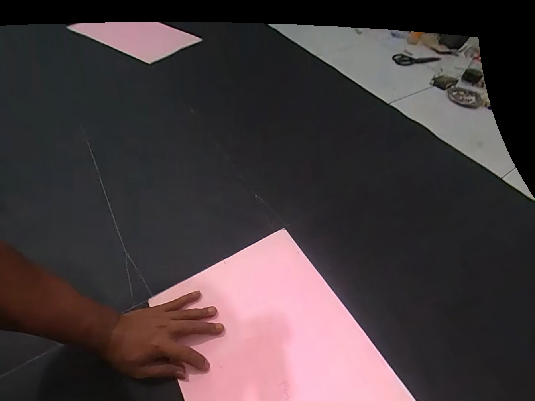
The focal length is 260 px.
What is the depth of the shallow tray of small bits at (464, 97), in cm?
91.5
